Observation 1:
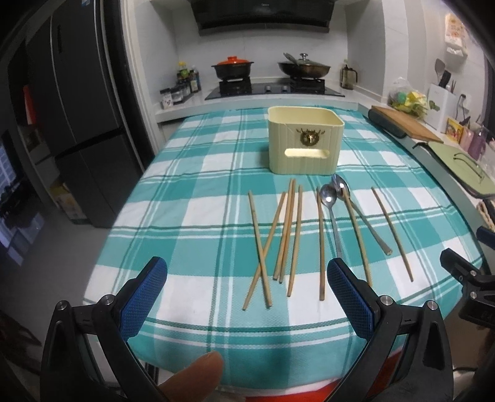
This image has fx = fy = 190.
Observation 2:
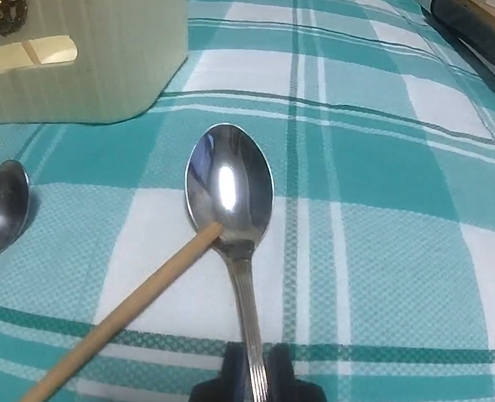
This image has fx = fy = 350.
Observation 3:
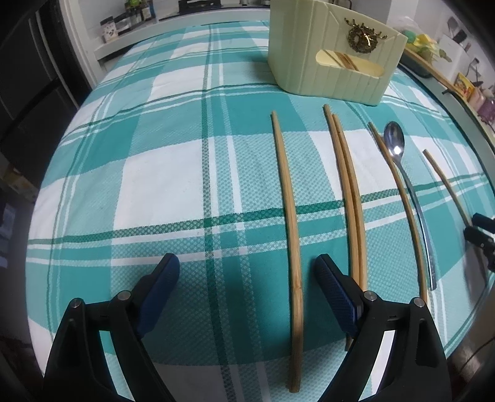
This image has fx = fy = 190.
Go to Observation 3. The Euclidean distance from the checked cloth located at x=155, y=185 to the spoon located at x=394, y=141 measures 23.4 centimeters.
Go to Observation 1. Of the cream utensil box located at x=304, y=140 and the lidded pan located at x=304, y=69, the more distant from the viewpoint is the lidded pan.
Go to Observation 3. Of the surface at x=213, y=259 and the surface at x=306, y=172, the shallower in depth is the surface at x=213, y=259.
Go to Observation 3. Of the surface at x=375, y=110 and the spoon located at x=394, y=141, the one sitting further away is the surface at x=375, y=110.
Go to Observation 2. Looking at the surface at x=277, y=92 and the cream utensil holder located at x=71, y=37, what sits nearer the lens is the cream utensil holder located at x=71, y=37.
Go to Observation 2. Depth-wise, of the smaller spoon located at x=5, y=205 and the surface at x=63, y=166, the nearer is the smaller spoon located at x=5, y=205.
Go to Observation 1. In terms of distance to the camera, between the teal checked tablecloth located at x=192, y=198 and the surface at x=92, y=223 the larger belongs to the surface at x=92, y=223.
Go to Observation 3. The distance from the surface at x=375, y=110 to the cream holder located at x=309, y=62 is 11.9 centimeters.
